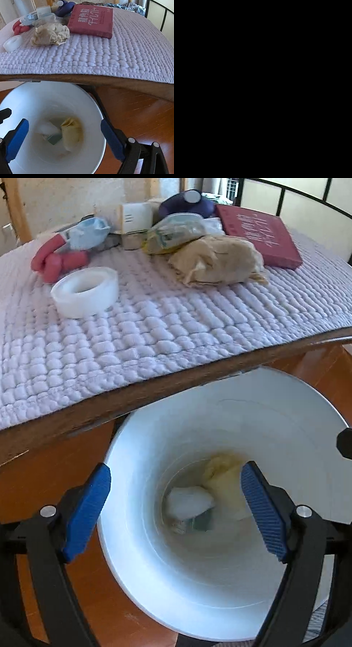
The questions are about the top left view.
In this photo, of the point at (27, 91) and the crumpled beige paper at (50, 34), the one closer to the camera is the crumpled beige paper at (50, 34).
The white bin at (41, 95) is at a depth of 267 mm.
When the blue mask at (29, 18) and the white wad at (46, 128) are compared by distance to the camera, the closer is the blue mask.
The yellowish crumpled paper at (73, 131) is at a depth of 341 mm.
